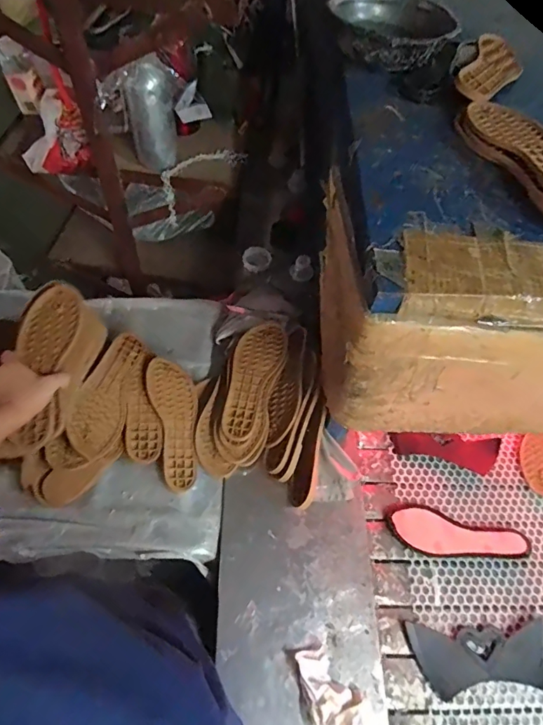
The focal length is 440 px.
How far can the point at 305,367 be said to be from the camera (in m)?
0.799

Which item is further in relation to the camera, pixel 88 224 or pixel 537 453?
pixel 88 224

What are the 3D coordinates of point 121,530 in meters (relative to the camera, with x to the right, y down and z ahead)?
(-0.232, 0.261, 0.690)

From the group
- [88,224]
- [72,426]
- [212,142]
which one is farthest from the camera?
[88,224]

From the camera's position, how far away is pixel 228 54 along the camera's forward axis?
3.721 feet

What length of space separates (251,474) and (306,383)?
18.3 cm

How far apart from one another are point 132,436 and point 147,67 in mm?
641

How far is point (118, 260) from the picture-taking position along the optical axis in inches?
46.29

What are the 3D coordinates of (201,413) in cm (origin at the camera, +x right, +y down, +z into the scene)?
(-12.6, 9.1, 80.3)

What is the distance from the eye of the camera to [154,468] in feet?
2.471

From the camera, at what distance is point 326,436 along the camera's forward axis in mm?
770

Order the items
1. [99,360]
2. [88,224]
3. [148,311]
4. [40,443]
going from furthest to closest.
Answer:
[88,224] > [148,311] > [99,360] > [40,443]

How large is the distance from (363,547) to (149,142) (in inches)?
33.81

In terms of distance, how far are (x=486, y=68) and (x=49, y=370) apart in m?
0.828

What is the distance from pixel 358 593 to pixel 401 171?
61.5cm

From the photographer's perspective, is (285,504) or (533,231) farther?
(285,504)

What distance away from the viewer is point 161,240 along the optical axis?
4.012 ft

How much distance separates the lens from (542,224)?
1.807 ft

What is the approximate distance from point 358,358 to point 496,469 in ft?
1.435

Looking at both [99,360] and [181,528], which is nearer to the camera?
[181,528]

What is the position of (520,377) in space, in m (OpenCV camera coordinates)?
(0.327, 0.019, 0.576)

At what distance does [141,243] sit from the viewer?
121.5cm

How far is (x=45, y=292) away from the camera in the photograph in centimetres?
69.3
